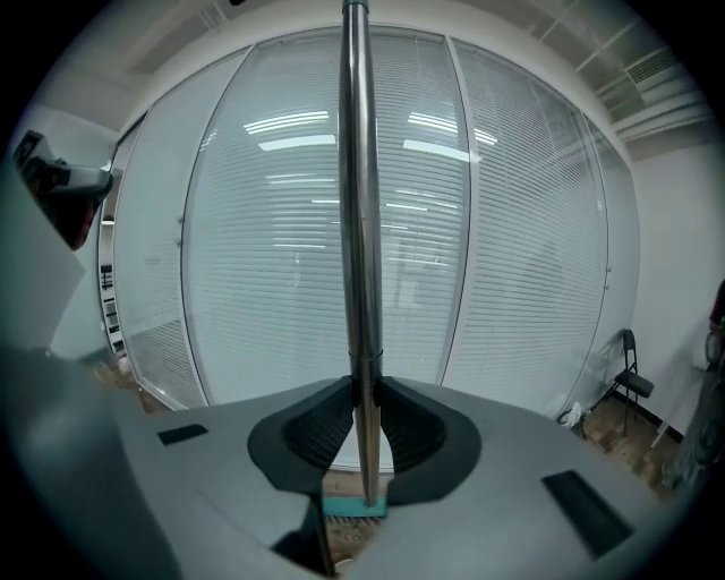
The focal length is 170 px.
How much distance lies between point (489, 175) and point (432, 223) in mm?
279

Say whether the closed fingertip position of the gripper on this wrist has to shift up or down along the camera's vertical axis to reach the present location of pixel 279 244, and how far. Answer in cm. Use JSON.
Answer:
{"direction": "up", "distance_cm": 19.8}

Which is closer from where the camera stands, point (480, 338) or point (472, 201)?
point (472, 201)

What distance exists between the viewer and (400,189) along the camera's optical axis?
44.1 cm

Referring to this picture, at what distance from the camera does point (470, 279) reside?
46.8 cm

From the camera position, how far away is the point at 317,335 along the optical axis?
20.69 inches

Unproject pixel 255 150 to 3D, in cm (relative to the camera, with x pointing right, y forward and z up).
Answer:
(-37.8, 43.4, 49.3)

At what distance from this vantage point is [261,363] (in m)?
0.558

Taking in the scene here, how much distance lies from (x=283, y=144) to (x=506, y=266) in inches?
32.71

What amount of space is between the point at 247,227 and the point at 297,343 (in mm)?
421

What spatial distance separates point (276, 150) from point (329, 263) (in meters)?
0.432

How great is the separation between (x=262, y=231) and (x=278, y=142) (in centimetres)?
31.7

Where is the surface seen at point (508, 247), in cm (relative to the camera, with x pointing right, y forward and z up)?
(46.3, 44.5, 14.1)

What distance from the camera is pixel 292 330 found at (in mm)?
527

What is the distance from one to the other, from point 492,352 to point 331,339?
56.0cm

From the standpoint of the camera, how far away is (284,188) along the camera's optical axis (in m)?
0.454

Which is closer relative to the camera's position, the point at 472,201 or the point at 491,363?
the point at 472,201

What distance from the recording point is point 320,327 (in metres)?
0.521

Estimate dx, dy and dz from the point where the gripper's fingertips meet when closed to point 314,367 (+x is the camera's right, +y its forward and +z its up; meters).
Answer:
(-0.163, 0.440, -0.209)

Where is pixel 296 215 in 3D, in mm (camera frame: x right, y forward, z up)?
(-202, 467, 226)

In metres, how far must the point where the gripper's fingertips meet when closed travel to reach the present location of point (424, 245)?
0.439

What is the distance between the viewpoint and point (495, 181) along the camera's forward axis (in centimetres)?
41.4

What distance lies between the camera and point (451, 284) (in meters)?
0.477

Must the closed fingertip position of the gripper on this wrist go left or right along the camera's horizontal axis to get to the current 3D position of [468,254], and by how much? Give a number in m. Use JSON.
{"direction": "right", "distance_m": 0.317}

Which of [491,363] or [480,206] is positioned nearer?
[480,206]
